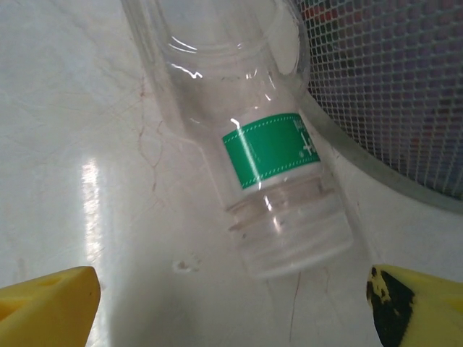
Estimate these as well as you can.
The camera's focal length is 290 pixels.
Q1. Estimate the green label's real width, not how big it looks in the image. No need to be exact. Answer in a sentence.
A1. I'd estimate 2 centimetres.

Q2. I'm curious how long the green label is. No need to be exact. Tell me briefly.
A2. Estimated 3 centimetres.

